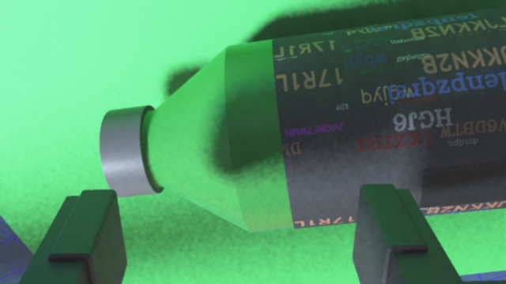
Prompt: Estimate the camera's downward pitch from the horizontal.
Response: 49°

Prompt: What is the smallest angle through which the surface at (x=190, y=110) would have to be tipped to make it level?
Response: 70°

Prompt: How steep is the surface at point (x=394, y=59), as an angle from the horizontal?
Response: 71°

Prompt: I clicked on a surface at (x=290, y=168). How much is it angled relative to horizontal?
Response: 21°

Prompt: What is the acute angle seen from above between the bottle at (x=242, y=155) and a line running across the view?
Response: 9°

